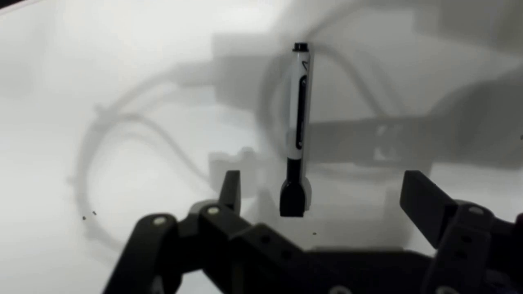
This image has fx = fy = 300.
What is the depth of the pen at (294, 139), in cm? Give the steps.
Actual size ≈ 12.2 cm
Edges: (292, 216), (297, 43)
Size in the image = sqrt((297 - 292)^2 + (216 - 43)^2) = 173 px
Distance from the camera = focal length * actual size / size in the image = 300 * 12.2 / 173 = 21.2 cm
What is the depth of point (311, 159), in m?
0.216
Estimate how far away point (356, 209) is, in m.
0.232
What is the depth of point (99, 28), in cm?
18.1
